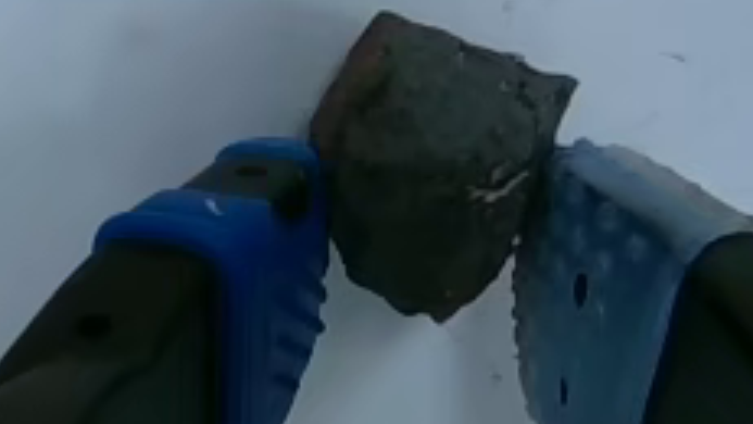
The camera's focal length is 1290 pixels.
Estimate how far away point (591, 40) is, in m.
0.119
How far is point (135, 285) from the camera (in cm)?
10.4
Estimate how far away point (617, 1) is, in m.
0.118
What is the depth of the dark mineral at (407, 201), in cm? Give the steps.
Physical size ≈ 2.6 cm
Edges: (376, 290), (465, 44)
Size in pixels = √((465 - 376)² + (290 - 44)²) = 262 px
Depth = focal length × physical size / size in pixels = 1290 × 2.6 / 262 = 12.8 cm
